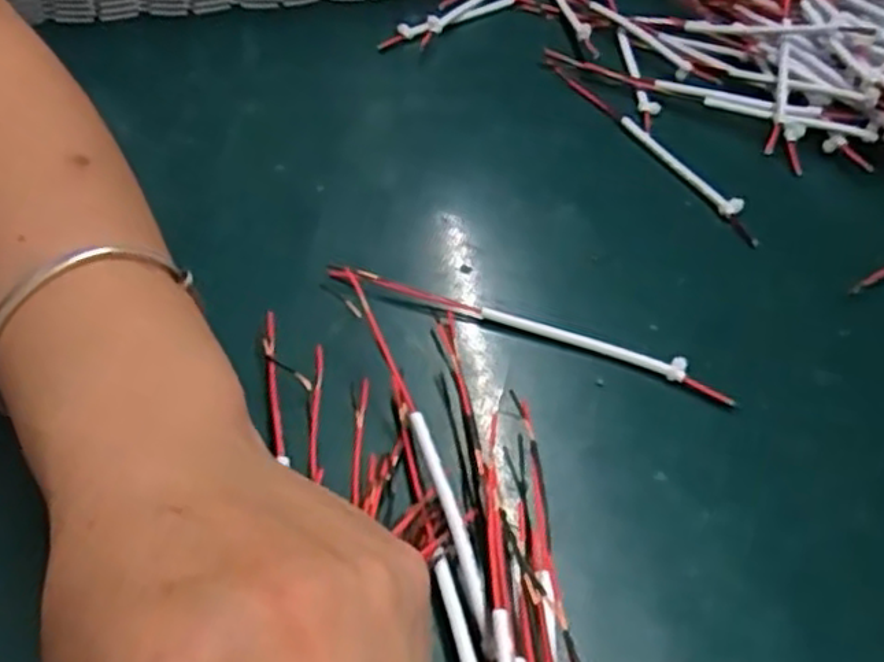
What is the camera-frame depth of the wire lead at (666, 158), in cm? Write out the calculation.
Opposite edges: (552, 61), (757, 242)
Real span across the view: about 12.9 cm
Apparent span = sqrt((757 - 552)^2 + (242 - 61)^2) = 273 px
Focal length: about 850 px
Depth = focal length * real span / apparent span = 850 * 12.9 / 273 = 40.2 cm
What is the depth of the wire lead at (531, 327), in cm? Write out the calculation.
Opposite edges: (326, 268), (733, 400)
Real span across the view: about 15.7 cm
Apparent span = sqrt((733 - 326)^2 + (400 - 268)^2) = 428 px
Depth = focal length * real span / apparent span = 850 * 15.7 / 428 = 31.2 cm
